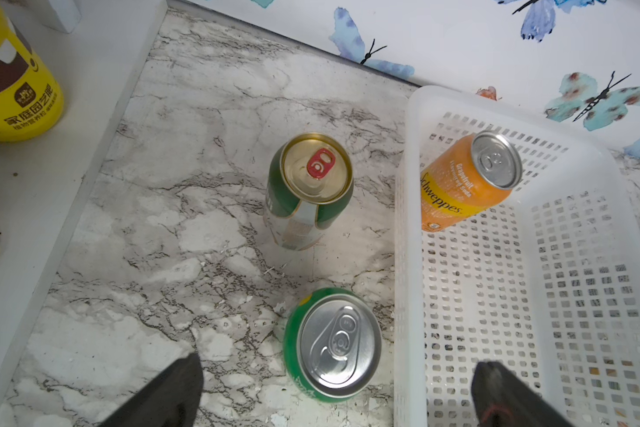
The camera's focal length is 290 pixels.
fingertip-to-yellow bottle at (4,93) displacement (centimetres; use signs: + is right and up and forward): [-23.7, 6.1, 16.0]
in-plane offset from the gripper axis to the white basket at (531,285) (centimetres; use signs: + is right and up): [24.3, -15.8]
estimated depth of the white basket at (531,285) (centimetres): 36.7
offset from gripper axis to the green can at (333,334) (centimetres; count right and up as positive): [-0.2, -5.5]
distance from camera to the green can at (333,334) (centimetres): 17.6
